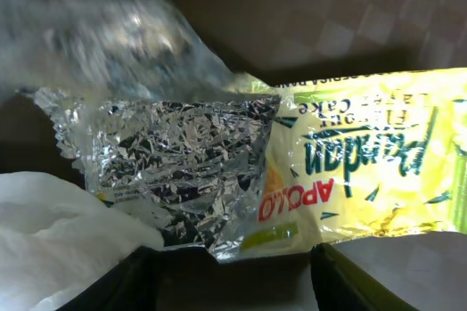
1. side-to-side offset of the wrapper near [306, 165] from fingertips
Use inches. Leave out the unit. Positive means right.
+0.9
2. Is the wrapper near [306, 165] higher or lower than the gripper's aim point in the wrist camera, and by what distance in inches? Leave out the unit. Use signs: + is up.
+1.2
3. how much further does the gripper need to advance to be level with the wrapper near [306, 165]
Use inches. Leave out the unit.
0.4
